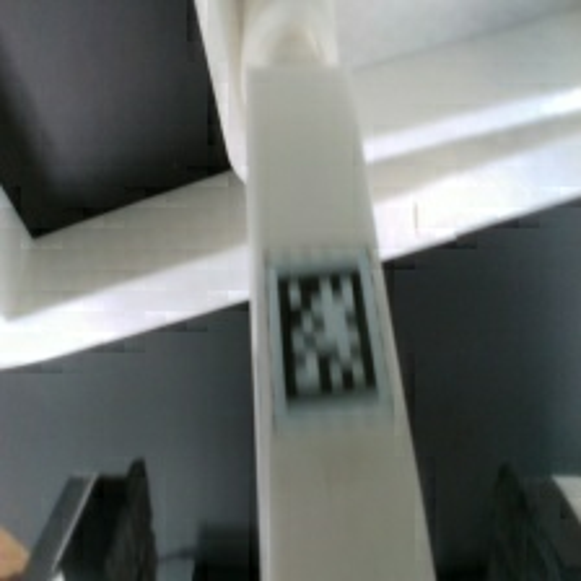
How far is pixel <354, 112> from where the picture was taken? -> 4.6 inches.
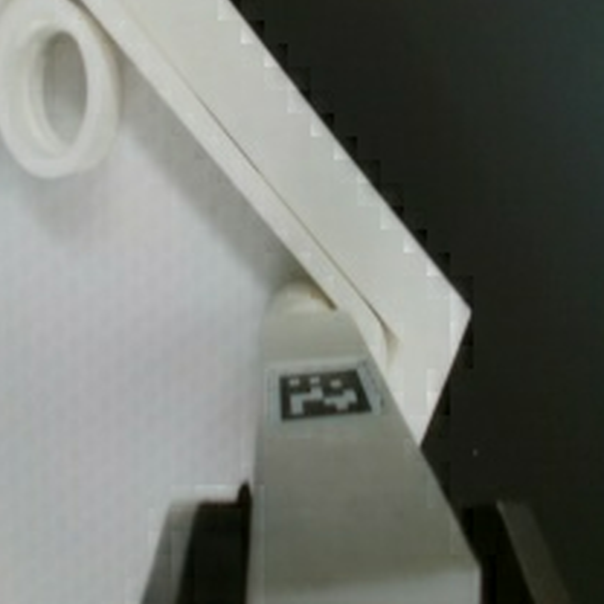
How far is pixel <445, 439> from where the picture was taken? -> 8.1 inches.
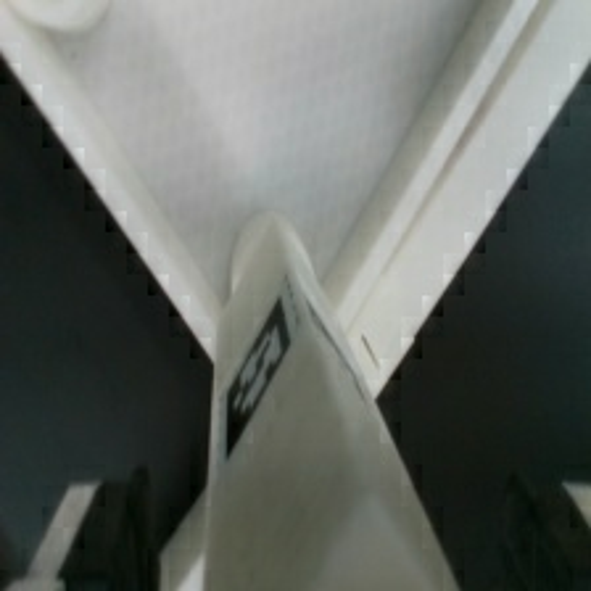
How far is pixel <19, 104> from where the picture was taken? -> 6.2 inches.
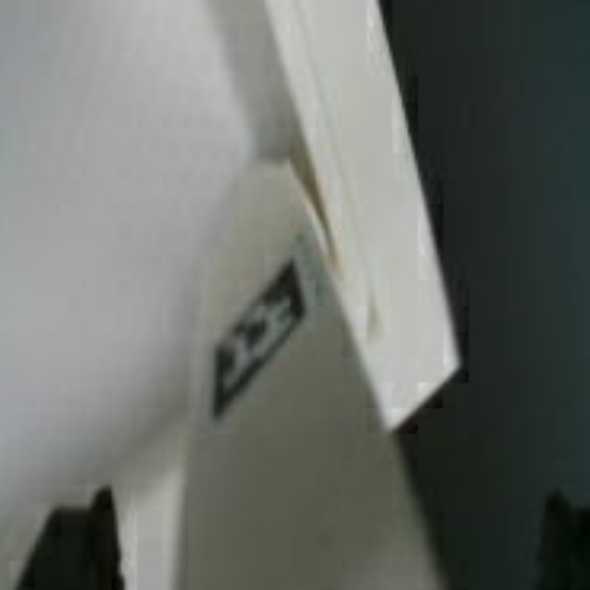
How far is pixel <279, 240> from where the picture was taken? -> 4.7 inches.
